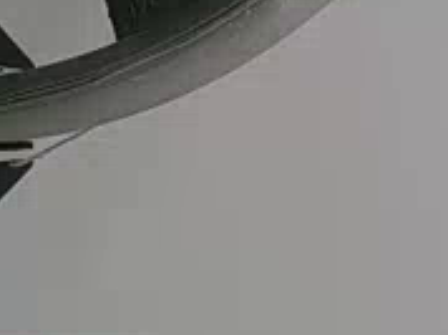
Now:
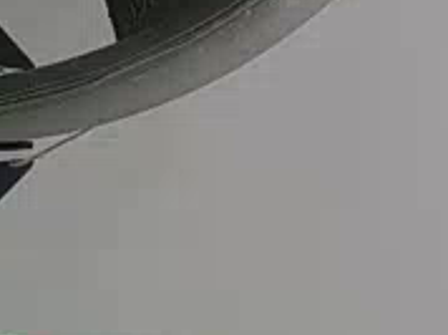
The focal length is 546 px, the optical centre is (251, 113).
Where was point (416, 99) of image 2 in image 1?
[400, 117]
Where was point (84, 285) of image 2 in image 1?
[79, 294]
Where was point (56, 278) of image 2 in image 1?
[52, 287]
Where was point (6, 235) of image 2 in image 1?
[4, 245]
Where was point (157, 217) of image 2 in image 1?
[151, 229]
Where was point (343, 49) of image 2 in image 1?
[331, 69]
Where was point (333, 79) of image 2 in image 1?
[321, 97]
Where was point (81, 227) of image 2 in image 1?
[77, 238]
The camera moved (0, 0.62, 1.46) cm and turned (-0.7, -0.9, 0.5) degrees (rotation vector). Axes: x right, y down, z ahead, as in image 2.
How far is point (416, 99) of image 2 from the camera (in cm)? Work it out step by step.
Same point in image 1: (400, 117)
Lens distortion: small
With the camera's turn undone = (400, 117) rotated by (0.7, 0.9, -0.5) degrees = (409, 109)
Shift in y = 109 - 99 = 10 px
Pixels from centre = 109 - 113 = -4 px
Depth = (focal length * move down - pixels from centre * move ahead) / shift = (546 * 0.62 - (-4) * 1.46) / 10 = (338.52 - (-5.84)) / 10 = 344.36 / 10 = 34.4 cm
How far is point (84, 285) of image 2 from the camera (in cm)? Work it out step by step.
Same point in image 1: (79, 294)
Lens distortion: small
With the camera's turn undone = (79, 294) rotated by (0.7, 0.9, -0.5) degrees = (91, 287)
Shift in x = 91 - 84 = 7 px, too small to triangulate
Depth by eye ~ 34.1 cm
